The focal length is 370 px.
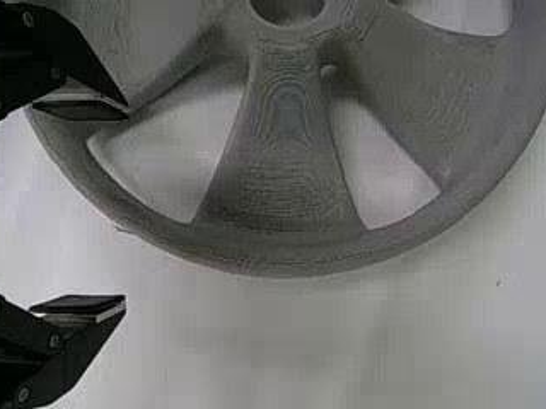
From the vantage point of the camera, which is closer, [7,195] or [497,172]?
[497,172]

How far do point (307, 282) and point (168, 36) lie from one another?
159 mm

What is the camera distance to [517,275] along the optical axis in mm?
214

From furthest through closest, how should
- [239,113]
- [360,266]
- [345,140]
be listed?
1. [345,140]
2. [239,113]
3. [360,266]

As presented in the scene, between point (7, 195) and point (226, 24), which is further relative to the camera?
point (7, 195)

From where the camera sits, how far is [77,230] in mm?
223

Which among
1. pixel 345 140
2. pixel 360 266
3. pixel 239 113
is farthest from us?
pixel 345 140

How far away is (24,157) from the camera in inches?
8.91

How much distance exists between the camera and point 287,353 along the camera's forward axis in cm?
21.4

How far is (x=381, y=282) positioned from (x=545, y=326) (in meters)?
0.10

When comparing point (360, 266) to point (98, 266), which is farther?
point (98, 266)

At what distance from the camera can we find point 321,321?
215mm

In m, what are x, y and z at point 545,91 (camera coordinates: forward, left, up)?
(0.184, -0.141, 0.059)

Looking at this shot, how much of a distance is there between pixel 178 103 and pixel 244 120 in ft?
0.17

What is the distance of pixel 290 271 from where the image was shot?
172 millimetres

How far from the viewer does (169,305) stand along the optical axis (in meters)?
0.22

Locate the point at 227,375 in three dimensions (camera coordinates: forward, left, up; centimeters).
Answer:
(21.3, 2.6, -10.0)

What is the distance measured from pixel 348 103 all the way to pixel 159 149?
11.9 cm

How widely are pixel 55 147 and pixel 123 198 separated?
0.04 meters

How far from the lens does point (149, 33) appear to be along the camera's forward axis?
20.2 cm

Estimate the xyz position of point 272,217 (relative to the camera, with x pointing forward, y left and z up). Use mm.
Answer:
(204, 0, -7)

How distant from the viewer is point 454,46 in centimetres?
20.6

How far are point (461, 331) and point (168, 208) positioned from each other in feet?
0.62
